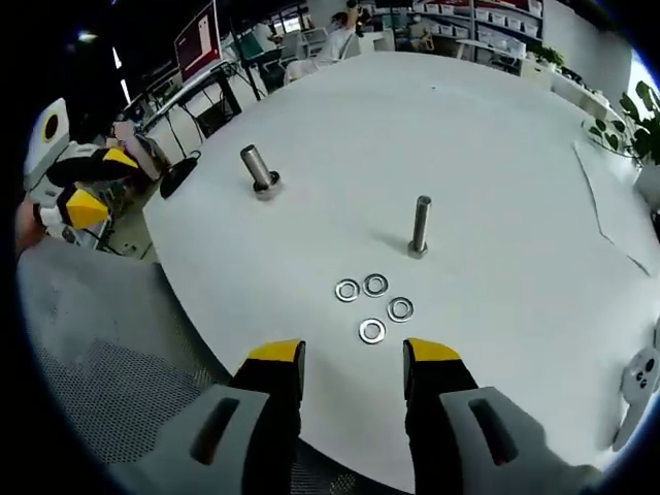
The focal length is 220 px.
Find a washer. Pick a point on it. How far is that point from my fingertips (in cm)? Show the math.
Where the fingertips would meet: pixel (363, 334), depth ≈ 12.8 cm
Washer: pixel (367, 322), depth ≈ 15.3 cm
Forward = object depth − fingertip depth = 15.3 − 12.8 = 2.5 cm
Right of the fingertips ≈ 0.5 cm
Down from the fingertips ≈ 0.1 cm
Total distance = √(forward² + right² + down²) = √(2.5² + 0.5² + 0.1²) = 2.6 cm
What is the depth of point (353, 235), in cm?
19.6
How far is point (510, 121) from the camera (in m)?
0.27
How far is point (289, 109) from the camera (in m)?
0.41
